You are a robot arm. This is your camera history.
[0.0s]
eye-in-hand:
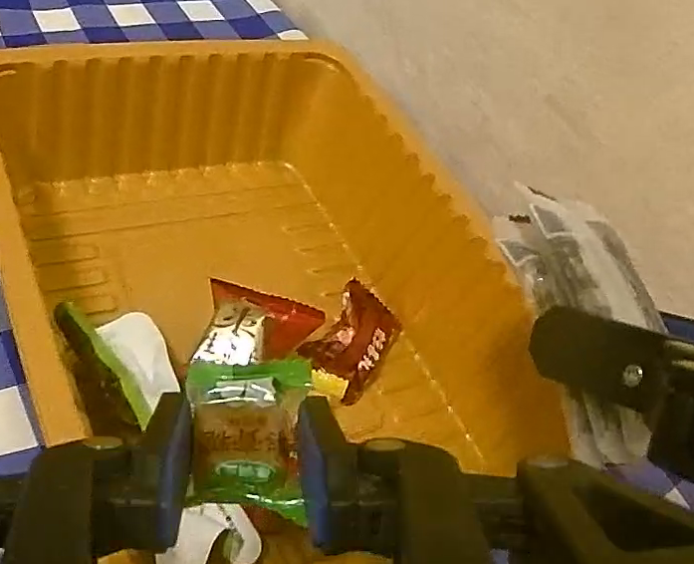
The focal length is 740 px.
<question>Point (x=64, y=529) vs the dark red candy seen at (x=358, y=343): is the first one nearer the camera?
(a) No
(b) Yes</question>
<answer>b</answer>
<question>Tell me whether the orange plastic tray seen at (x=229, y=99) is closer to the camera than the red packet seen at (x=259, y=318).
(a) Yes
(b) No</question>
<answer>b</answer>
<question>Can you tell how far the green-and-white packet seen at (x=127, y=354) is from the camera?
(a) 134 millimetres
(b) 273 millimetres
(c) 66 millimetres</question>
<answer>b</answer>
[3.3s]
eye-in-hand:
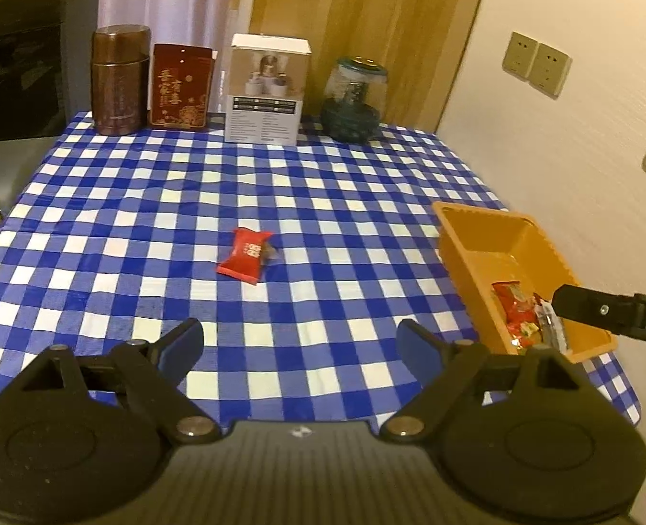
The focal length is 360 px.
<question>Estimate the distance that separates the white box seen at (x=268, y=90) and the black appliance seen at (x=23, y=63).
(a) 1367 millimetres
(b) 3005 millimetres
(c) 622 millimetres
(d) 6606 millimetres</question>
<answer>c</answer>
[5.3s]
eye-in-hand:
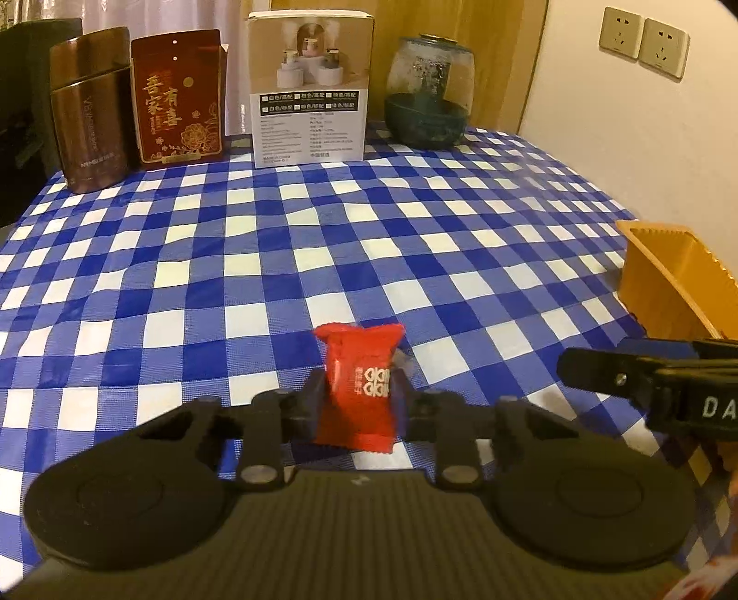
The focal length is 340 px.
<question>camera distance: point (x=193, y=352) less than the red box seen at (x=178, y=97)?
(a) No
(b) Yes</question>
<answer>b</answer>
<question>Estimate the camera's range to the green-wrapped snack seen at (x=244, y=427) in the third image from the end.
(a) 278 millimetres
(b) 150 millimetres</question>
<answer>b</answer>
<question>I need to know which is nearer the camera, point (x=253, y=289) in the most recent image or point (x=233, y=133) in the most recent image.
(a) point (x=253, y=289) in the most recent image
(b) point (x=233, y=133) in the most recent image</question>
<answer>a</answer>
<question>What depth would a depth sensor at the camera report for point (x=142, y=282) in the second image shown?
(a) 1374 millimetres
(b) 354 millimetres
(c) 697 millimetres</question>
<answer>b</answer>
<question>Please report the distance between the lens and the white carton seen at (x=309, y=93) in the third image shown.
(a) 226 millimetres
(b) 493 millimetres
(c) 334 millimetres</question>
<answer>c</answer>
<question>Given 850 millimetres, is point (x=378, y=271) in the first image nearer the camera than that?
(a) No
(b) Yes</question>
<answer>b</answer>
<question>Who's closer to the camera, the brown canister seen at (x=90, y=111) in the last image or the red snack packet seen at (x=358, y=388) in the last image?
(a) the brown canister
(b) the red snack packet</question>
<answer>b</answer>
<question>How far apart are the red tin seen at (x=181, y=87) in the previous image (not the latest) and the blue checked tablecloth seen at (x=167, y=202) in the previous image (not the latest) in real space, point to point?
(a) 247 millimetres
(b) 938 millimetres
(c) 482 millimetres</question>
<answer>a</answer>
